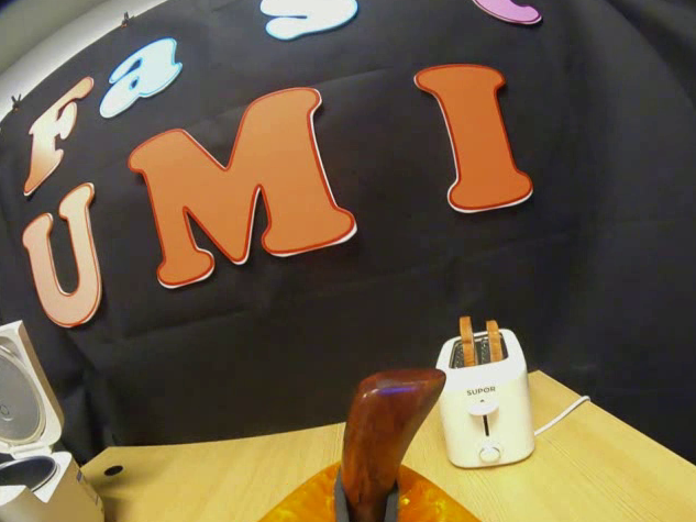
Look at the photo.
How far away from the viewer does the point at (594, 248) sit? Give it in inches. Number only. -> 20.8
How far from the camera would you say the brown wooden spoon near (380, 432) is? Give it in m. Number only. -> 0.089
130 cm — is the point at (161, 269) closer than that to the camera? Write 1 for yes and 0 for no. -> 1
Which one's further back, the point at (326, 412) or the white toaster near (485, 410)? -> point at (326, 412)
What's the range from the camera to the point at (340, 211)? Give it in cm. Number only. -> 54.7
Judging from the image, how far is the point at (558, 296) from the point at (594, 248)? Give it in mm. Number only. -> 124
